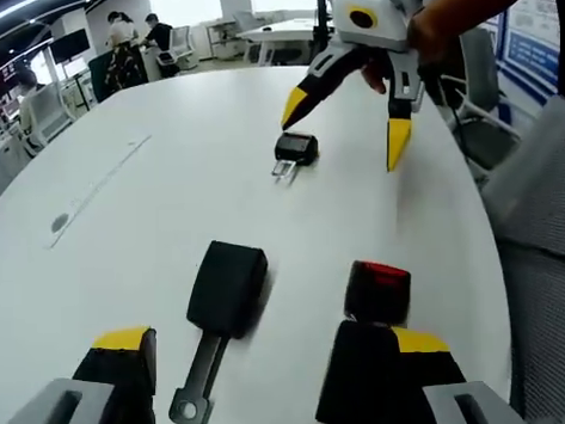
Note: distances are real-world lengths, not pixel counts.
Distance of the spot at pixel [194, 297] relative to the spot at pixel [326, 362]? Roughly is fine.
roughly 4in
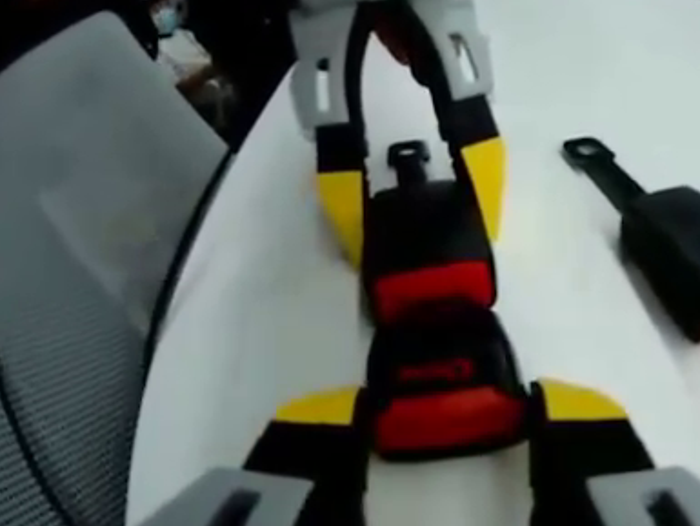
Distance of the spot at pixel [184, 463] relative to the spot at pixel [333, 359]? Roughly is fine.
roughly 3in
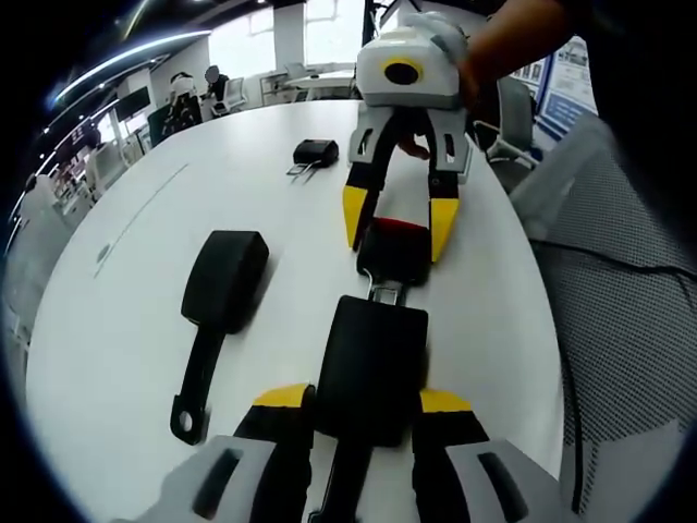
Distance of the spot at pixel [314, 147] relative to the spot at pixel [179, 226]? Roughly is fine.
roughly 8in
